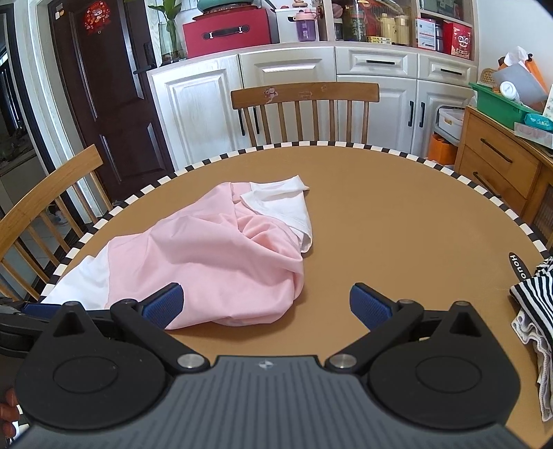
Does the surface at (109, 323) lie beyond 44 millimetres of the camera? Yep.
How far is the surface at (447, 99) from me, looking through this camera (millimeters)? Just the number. 979
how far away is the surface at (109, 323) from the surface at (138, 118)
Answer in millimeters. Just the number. 1887
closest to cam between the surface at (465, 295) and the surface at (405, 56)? surface at (465, 295)
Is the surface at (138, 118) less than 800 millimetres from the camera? Nope.
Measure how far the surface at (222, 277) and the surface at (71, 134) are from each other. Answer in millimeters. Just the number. 2100
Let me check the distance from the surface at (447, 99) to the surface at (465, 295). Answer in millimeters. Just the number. 1262
